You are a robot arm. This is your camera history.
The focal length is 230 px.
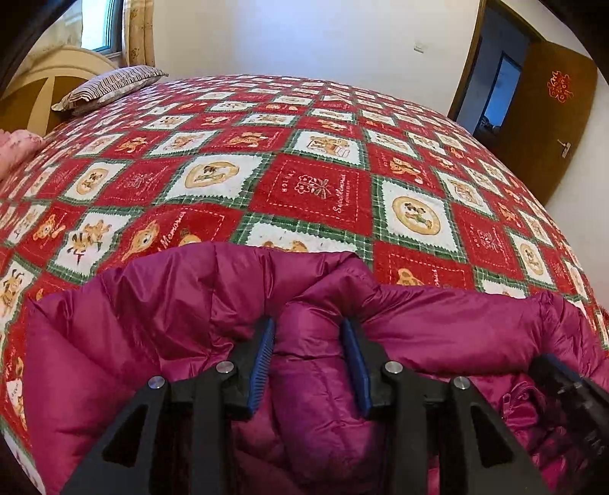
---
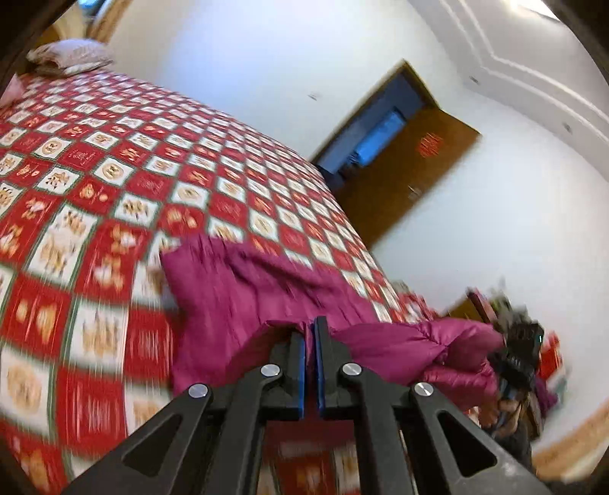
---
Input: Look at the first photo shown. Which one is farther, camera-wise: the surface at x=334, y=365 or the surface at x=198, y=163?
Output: the surface at x=198, y=163
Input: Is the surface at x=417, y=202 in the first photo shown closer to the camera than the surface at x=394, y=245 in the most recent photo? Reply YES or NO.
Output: YES
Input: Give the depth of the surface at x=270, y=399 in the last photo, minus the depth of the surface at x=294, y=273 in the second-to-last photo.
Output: -4.4 cm
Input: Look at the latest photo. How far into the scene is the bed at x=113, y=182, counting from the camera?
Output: 32.0 cm
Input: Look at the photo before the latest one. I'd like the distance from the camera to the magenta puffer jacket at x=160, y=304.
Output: 8.9 cm
